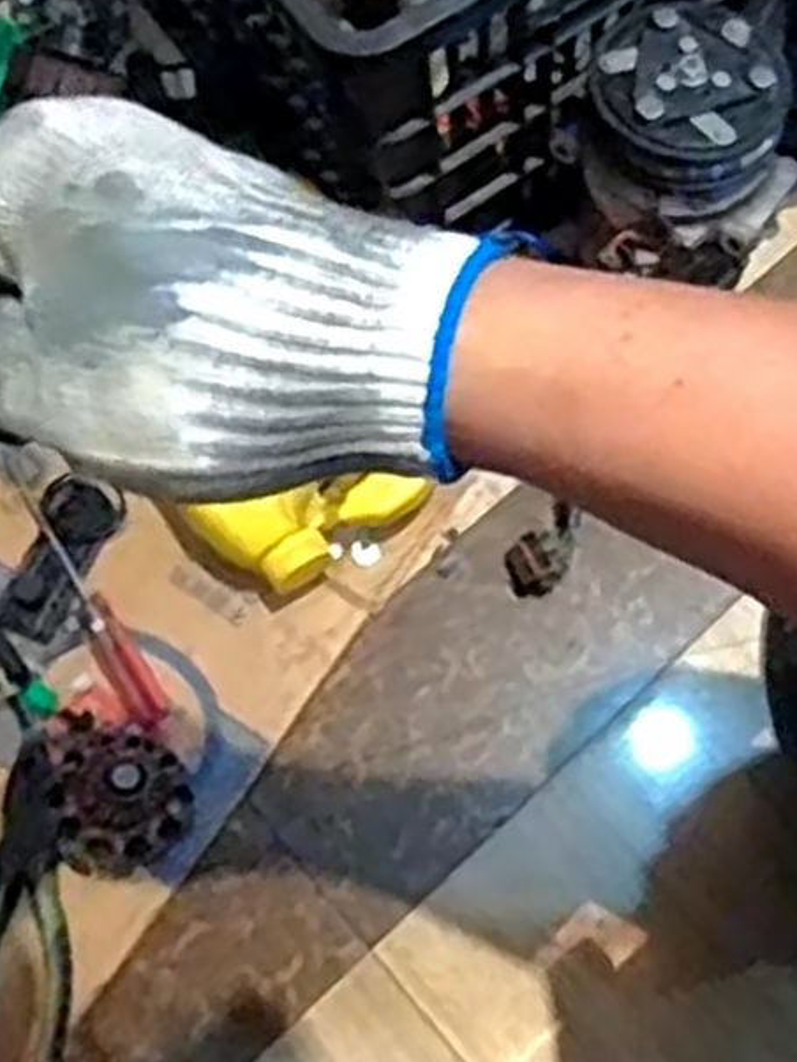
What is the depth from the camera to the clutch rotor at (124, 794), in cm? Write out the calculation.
Edge pixels: (115, 722), (115, 879)
Actual size parallel to the image plane: about 8.9 cm
Size in pixels = 879 - 722 = 157 px
Focal length: about 1350 px
Distance = focal length * actual size / size in pixels = 1350 * 8.9 / 157 = 76.5 cm
